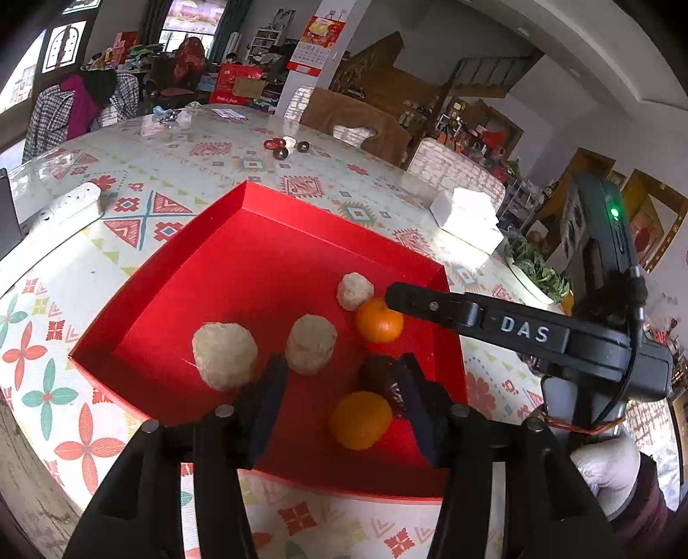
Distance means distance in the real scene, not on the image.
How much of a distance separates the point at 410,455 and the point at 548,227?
4156mm

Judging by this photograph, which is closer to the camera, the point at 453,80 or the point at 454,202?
the point at 454,202

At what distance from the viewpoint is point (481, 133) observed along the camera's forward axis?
96.56 inches

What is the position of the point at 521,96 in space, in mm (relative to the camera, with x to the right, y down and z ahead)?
(3078, -3326, 2831)

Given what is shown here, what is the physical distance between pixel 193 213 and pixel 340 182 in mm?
272

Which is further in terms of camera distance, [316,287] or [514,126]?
[514,126]

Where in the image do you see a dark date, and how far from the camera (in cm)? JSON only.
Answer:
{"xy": [379, 374], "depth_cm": 16.3}

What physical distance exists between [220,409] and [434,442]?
0.226ft

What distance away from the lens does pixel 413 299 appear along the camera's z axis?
0.499 feet

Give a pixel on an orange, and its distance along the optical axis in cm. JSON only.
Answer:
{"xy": [360, 419], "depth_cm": 12.6}

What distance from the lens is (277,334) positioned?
0.182m

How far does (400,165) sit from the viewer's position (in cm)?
90.3

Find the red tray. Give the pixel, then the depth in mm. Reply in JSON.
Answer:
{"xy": [142, 284], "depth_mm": 137}

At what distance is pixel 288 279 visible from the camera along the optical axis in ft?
0.730

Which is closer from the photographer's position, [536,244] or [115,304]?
[115,304]

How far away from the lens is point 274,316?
7.51 inches

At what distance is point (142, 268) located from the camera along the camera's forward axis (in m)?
0.132

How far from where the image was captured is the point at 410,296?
0.508ft

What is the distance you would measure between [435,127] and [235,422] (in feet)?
10.304

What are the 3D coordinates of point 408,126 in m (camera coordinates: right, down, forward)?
(0.848, -2.131, 2.895)
